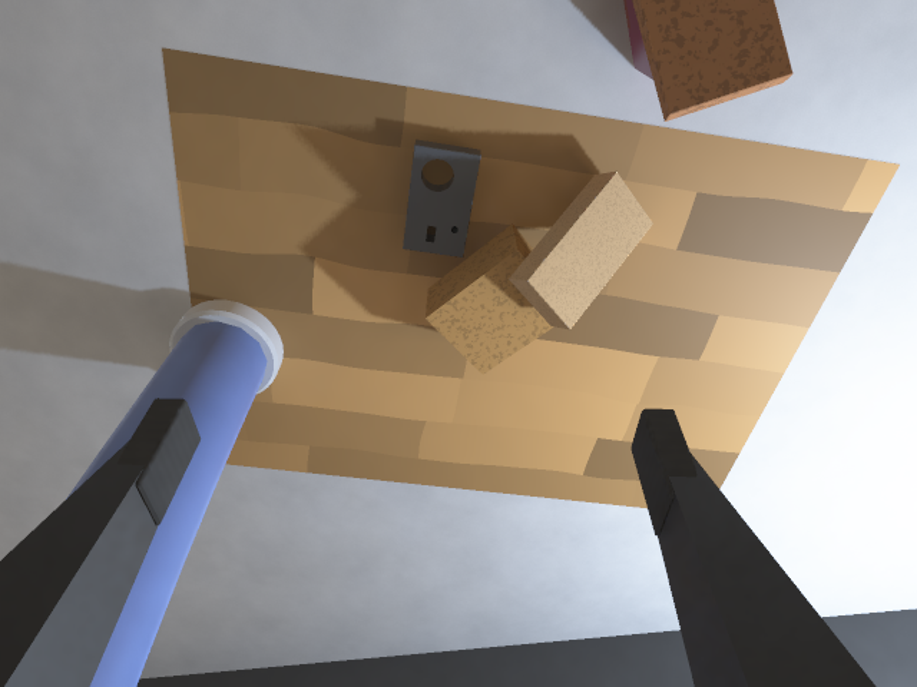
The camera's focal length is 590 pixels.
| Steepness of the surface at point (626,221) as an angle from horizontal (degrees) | 35 degrees |
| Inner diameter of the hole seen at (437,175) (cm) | 2.3 centimeters |
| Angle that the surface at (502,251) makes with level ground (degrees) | 89 degrees |
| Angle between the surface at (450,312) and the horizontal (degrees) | 1 degree |
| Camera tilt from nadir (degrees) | 33 degrees |
